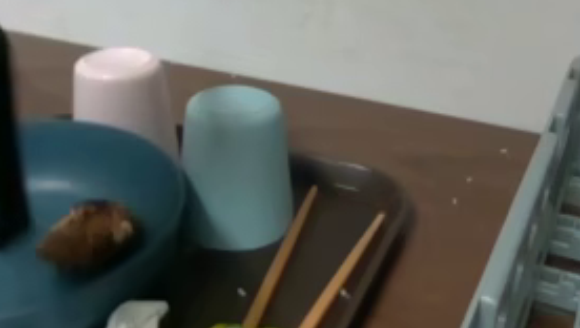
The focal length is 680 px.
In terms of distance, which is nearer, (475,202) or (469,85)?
(475,202)

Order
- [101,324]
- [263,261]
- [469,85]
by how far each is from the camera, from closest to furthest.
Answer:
[101,324], [263,261], [469,85]

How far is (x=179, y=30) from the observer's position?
70.9 centimetres

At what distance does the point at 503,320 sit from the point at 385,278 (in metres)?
0.152

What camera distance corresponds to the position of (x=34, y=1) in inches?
30.27

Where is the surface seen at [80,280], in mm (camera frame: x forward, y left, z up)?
(390, 114, -65)

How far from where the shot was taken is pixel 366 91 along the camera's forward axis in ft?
2.134

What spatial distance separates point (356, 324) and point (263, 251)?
0.266ft

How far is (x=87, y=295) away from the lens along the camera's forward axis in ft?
1.042

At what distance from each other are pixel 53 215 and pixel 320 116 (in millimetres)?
256

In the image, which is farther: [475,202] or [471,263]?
[475,202]

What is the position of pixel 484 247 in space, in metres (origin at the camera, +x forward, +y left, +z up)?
(0.435, -0.128, -0.054)

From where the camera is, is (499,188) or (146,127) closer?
(146,127)

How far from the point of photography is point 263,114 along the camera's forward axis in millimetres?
404

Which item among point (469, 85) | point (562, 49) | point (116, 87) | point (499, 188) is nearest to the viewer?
point (116, 87)

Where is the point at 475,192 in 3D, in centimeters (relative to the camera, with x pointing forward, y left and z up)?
(49.7, -13.9, -2.1)

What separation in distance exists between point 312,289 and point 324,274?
16mm

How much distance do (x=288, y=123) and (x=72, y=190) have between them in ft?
0.679

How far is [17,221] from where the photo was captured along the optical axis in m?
0.246

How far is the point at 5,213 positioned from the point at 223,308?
0.522ft

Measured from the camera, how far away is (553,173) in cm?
36.5

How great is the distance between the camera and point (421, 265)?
416 mm

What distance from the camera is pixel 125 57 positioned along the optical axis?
472 millimetres
